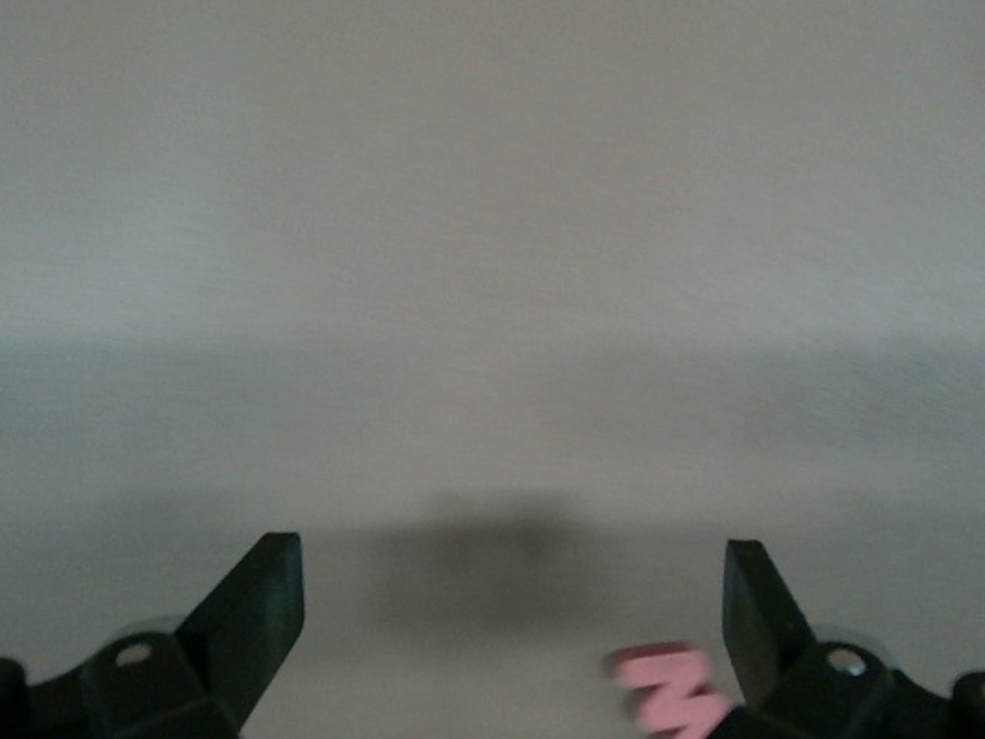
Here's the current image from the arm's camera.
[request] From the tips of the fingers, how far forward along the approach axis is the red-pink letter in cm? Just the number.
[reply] 4.1
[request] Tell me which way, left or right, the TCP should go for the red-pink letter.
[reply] right
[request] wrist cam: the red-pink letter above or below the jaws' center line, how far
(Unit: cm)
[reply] down: 5.6
